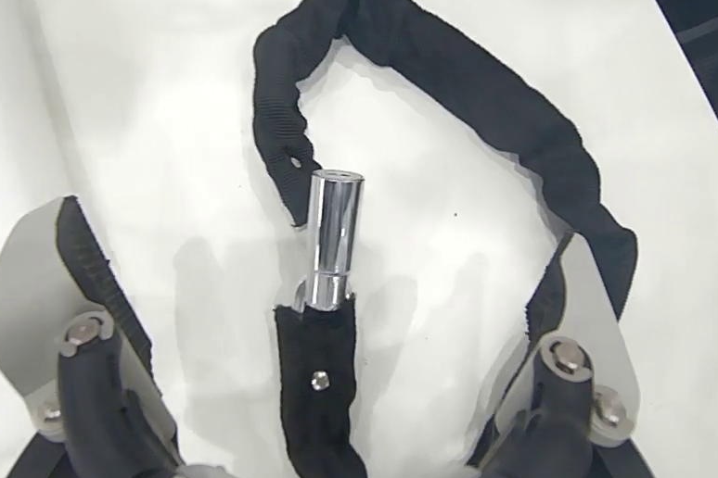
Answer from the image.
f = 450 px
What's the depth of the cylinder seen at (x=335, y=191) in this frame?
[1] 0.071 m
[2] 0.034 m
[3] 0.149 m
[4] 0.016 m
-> 3
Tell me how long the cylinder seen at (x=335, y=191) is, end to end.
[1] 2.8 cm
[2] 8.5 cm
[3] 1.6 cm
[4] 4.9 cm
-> 4
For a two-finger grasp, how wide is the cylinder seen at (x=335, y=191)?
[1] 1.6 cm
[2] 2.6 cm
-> 1
